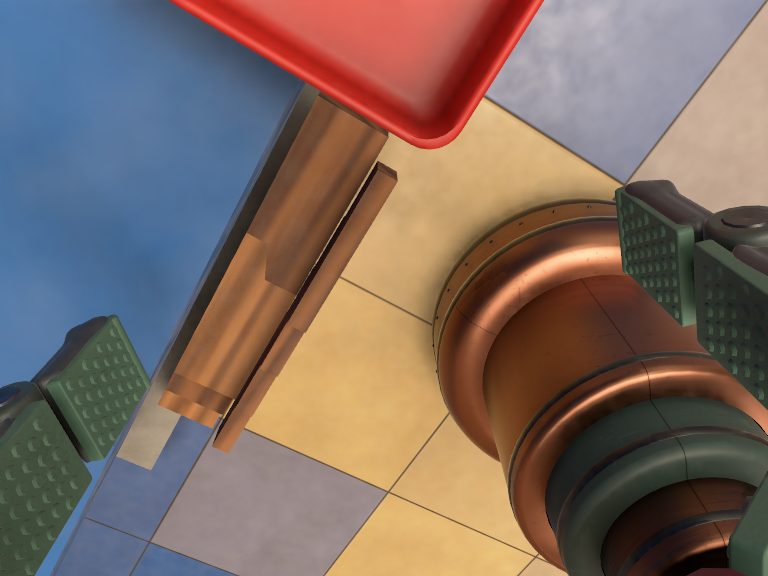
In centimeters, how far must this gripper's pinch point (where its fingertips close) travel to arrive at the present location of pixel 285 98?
6.8

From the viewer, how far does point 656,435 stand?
0.69 m

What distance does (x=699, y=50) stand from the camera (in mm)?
1011

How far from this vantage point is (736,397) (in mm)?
740

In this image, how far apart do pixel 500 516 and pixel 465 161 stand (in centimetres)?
85.6

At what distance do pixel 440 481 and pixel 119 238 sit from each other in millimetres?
1297

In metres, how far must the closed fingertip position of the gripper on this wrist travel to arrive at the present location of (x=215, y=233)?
0.07

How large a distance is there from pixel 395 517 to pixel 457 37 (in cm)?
140.9

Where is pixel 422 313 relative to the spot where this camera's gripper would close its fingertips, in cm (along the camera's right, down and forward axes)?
(8.1, 5.0, 104.5)

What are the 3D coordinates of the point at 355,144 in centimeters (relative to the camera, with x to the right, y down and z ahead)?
(-3.9, -19.8, 84.7)

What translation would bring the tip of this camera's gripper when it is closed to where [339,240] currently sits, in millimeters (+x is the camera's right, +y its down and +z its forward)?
(-56, -65, 657)

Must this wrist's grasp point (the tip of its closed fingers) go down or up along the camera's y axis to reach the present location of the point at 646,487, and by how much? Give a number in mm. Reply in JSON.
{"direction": "down", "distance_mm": 220}

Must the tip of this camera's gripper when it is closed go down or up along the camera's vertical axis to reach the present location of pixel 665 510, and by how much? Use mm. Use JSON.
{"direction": "down", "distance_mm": 238}

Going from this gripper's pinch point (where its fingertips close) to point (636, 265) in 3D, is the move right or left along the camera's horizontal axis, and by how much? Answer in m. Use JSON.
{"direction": "right", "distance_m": 0.069}

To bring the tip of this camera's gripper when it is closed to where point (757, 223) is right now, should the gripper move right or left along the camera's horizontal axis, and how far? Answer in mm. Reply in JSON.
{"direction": "right", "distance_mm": 77}

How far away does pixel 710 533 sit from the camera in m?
0.61

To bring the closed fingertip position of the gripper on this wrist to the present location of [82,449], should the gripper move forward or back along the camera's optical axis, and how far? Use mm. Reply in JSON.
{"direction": "back", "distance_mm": 20}

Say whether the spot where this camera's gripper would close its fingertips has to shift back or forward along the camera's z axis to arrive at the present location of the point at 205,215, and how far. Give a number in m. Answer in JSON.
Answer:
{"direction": "forward", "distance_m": 0.035}

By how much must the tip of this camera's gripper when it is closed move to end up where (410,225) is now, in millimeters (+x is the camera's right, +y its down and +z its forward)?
(54, -117, 966)

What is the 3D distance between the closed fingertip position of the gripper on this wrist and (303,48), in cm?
7.3
